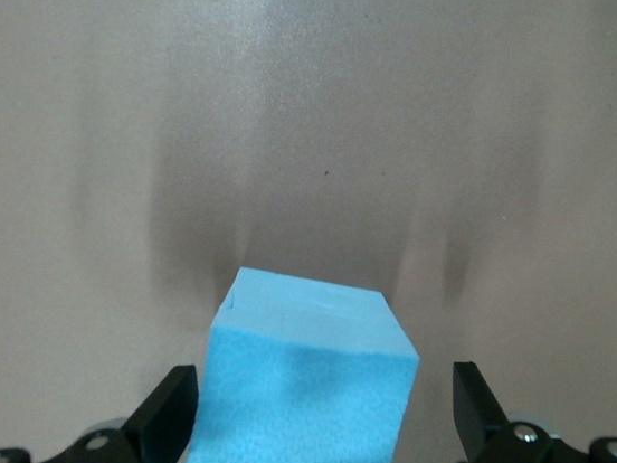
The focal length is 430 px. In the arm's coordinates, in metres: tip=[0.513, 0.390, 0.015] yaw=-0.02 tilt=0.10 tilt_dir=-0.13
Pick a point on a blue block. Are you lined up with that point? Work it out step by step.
Blue block: at (311, 362)
Spot straight below the gripper: (326, 370)
Offset right in the picture ≈ -0.005 m
Offset up in the picture ≈ 0.024 m
Picture right, in the arm's axes = (cos(yaw), sin(yaw)) = (cos(-0.02), sin(-0.02)) = (1.000, -0.020)
Picture up, in the arm's axes = (-sin(yaw), cos(yaw)) = (0.020, 1.000)
Move = offset right × picture right + offset up × picture up = -0.005 × (1.000, -0.020) + 0.024 × (0.020, 1.000) = (-0.005, 0.024) m
Target = tip + move = (0.513, 0.390) + (-0.005, 0.024) = (0.508, 0.414) m
Length of the move = √((-0.005)² + 0.024²) = 0.025 m
Lined up (within 0.02 m)? 0.025 ≥ 0.02, so no
